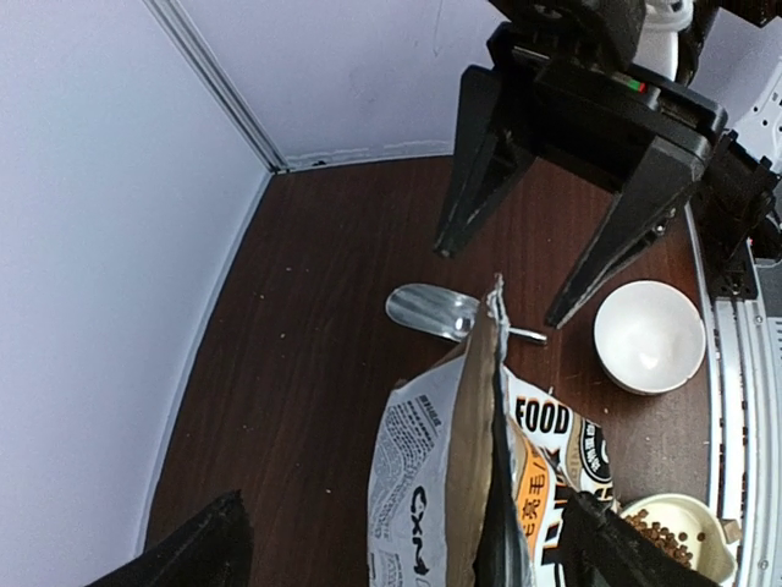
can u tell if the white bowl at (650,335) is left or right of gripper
It's right for the white bowl at (650,335).
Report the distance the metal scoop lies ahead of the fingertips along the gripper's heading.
336 mm forward.
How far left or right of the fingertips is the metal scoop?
I'd say 32 mm to the right.
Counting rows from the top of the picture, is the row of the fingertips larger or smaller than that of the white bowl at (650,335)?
The row number is larger for the fingertips.
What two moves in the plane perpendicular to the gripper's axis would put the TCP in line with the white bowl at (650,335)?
It's 265 mm to the right and 102 mm down.
